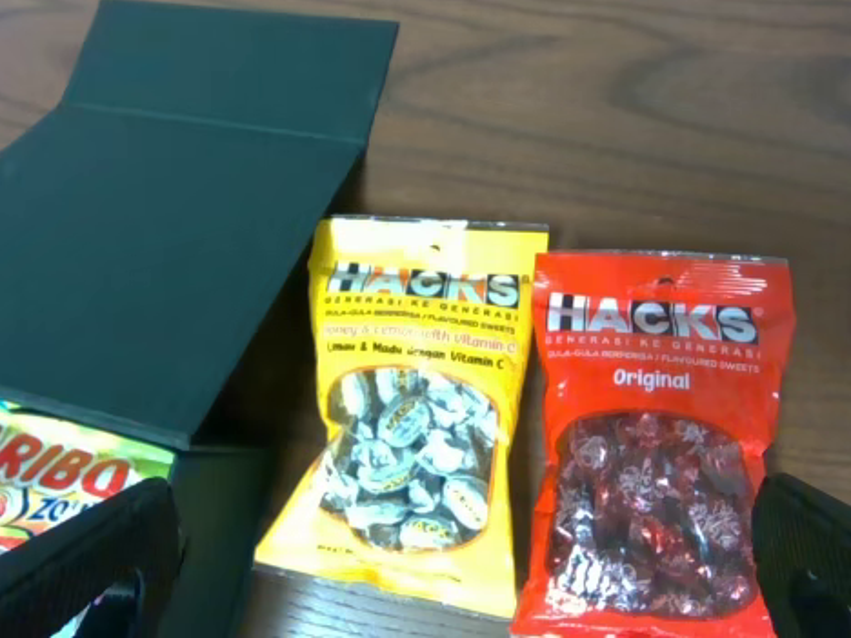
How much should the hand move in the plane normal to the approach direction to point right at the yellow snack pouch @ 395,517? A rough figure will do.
left by 26 millimeters and down by 112 millimeters
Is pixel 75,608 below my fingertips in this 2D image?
yes
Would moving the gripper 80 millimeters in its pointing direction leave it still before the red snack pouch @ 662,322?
yes
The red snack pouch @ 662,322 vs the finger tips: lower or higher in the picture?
higher
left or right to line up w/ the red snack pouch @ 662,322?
right
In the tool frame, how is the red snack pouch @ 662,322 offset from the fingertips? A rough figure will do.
right by 88 millimeters, down by 40 millimeters and forward by 156 millimeters
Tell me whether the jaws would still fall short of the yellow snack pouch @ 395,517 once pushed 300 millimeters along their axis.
no
